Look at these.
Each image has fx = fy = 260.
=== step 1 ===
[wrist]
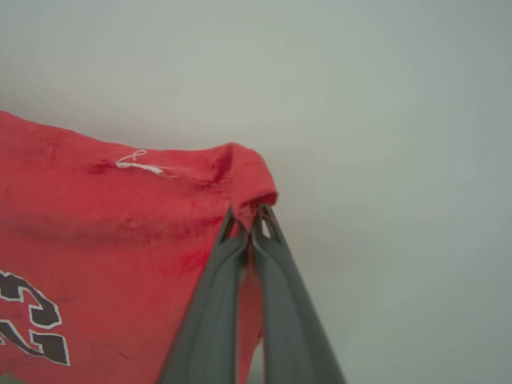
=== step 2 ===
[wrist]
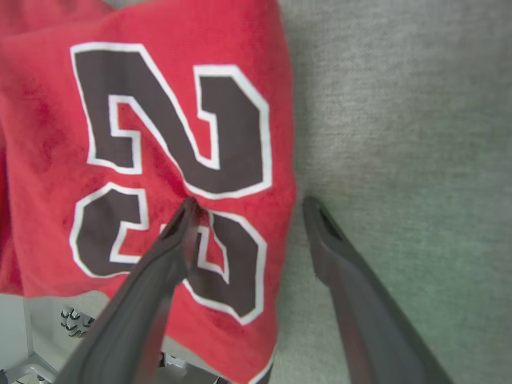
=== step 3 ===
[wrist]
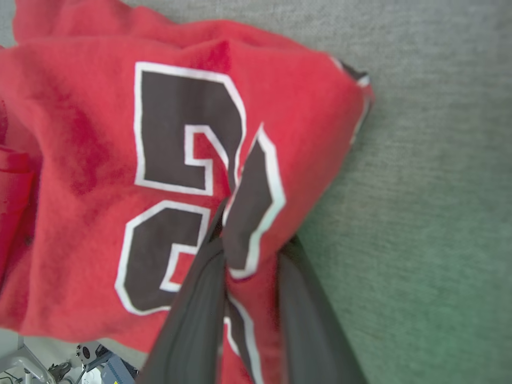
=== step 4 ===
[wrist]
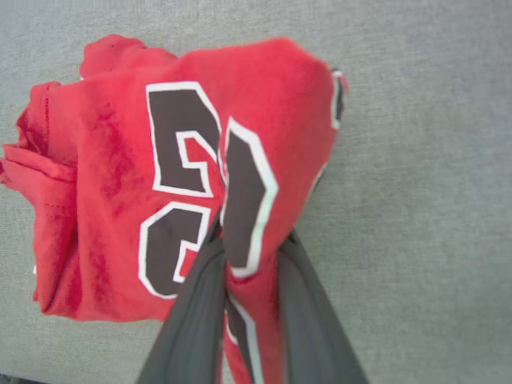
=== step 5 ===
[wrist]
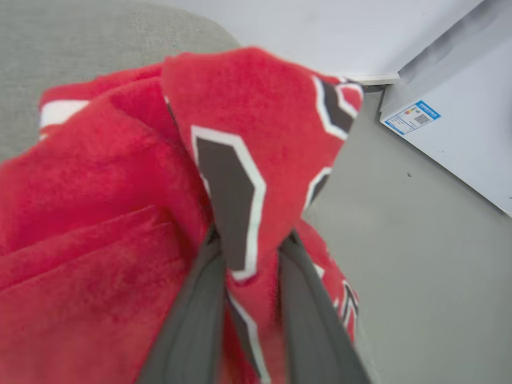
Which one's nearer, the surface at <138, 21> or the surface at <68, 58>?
surface at <68, 58>
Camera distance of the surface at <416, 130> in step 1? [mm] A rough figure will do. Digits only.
187
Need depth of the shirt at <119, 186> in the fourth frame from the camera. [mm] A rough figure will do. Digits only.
108
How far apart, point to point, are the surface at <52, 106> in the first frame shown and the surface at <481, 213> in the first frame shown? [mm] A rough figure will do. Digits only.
399
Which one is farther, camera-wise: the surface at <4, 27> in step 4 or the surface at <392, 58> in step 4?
surface at <4, 27> in step 4
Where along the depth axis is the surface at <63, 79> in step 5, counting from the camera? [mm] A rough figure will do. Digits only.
150
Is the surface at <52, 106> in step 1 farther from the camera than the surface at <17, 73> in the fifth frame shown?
yes
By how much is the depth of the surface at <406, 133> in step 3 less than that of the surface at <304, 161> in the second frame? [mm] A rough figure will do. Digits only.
21
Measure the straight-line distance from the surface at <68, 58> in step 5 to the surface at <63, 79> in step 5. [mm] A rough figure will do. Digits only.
17
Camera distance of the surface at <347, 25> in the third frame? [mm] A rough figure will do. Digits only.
78
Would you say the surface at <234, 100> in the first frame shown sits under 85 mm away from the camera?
no
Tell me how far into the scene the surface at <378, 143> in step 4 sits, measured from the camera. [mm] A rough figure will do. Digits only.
145
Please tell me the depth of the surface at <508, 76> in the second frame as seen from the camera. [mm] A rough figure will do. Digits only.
72
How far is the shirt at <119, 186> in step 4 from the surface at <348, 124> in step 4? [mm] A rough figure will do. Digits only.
122
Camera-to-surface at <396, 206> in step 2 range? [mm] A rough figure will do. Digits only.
89
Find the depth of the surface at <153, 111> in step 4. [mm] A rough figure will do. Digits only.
99
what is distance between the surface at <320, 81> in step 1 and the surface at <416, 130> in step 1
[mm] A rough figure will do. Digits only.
77
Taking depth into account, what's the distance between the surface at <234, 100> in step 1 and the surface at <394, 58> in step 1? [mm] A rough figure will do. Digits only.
119
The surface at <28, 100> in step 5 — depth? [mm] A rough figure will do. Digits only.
135
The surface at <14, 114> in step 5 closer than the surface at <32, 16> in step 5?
yes
